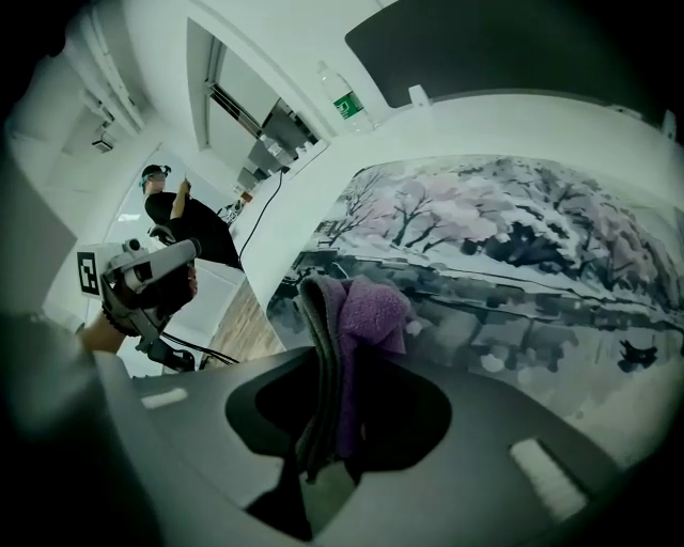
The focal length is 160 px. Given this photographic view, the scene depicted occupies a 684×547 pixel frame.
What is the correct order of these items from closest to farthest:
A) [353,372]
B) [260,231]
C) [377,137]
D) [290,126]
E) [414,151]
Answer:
[353,372] → [414,151] → [377,137] → [260,231] → [290,126]

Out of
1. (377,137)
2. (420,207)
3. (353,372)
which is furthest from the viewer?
(377,137)

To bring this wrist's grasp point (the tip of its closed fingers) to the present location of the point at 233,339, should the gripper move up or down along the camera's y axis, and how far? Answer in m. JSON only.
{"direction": "down", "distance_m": 0.957}

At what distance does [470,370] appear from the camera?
0.071m

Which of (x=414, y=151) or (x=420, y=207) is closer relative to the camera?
(x=420, y=207)

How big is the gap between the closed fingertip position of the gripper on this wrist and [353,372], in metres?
0.026

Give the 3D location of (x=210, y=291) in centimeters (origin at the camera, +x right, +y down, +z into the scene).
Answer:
(-219.8, 40.1, 222.1)

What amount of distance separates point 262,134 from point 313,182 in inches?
26.72

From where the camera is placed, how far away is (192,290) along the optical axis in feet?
0.605

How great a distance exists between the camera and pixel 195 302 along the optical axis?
208.3cm

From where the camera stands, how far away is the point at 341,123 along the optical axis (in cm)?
55.9

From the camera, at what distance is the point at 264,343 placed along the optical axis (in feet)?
4.780

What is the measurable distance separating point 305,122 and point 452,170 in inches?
30.87

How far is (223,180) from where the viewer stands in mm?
1954

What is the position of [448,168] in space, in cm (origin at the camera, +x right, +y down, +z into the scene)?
(12.3, -11.5, 15.1)

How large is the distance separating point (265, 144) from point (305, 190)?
587mm

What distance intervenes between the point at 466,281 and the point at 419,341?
53mm

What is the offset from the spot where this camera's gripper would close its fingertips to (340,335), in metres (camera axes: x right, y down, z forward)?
(0.006, -0.012, -0.015)

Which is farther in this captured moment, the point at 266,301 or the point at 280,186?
the point at 280,186

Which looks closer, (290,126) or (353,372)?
(353,372)

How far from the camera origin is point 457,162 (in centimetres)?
14.6

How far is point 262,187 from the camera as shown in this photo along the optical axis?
1.137 metres

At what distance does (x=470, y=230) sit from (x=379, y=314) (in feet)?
0.330

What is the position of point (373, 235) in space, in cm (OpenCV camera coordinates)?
(3.3, -3.4, 17.1)

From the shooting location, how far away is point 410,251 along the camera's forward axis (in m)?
0.135

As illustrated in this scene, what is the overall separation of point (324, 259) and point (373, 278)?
0.079 m

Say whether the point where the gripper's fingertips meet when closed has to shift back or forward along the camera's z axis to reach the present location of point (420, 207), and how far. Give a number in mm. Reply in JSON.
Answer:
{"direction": "forward", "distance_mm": 44}
